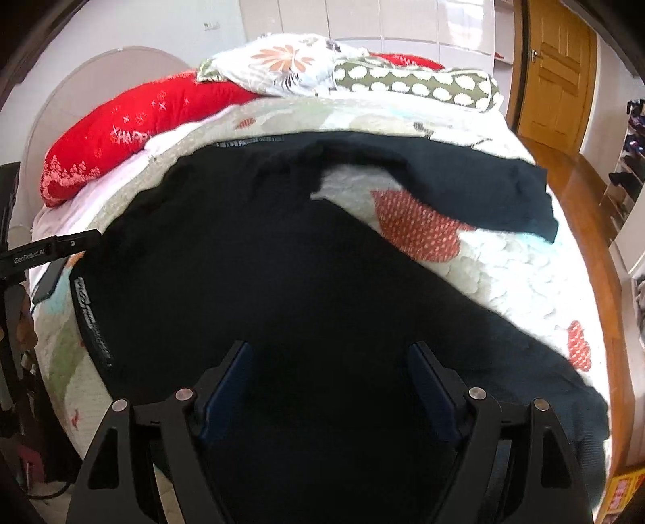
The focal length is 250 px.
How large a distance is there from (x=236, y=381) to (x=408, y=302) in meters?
0.099

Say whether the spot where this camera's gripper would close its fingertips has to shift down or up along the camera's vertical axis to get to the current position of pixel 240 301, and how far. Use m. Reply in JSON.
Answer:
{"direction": "up", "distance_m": 0.022}

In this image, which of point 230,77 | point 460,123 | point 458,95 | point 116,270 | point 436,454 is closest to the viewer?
point 436,454

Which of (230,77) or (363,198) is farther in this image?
(230,77)

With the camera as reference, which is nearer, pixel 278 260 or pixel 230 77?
pixel 278 260

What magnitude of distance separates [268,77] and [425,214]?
0.623 metres

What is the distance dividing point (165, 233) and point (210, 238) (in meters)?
0.058

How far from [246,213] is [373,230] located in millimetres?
101

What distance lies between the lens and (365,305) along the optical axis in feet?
0.450

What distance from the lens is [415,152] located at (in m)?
0.213

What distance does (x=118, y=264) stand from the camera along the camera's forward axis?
0.174 m

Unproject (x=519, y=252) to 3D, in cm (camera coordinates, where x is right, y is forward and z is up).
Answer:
(15.3, 15.5, 2.1)

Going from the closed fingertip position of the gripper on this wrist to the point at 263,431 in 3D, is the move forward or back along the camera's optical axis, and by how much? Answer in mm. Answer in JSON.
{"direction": "back", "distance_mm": 26}

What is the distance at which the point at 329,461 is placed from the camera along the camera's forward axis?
0.304ft

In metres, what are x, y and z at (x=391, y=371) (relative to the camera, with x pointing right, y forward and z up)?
(0.032, 0.117, -0.047)

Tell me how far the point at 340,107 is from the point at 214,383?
1.597ft

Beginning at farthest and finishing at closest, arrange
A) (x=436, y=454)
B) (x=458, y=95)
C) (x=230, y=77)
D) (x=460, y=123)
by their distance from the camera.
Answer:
1. (x=230, y=77)
2. (x=458, y=95)
3. (x=460, y=123)
4. (x=436, y=454)

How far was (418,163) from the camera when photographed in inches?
7.95

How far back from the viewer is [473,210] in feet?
0.558

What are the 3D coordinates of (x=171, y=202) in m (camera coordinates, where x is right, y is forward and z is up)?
(-0.167, 0.216, 0.080)

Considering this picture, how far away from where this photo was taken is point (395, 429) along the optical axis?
0.099 m

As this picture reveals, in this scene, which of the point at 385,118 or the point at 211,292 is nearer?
the point at 211,292

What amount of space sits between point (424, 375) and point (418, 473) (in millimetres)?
52

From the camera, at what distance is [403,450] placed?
0.093 metres

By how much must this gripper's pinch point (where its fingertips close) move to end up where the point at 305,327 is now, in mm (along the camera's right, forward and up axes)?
(-14, 4, 9)

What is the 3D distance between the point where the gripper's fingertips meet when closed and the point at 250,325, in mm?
47

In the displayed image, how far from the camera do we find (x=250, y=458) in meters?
0.094
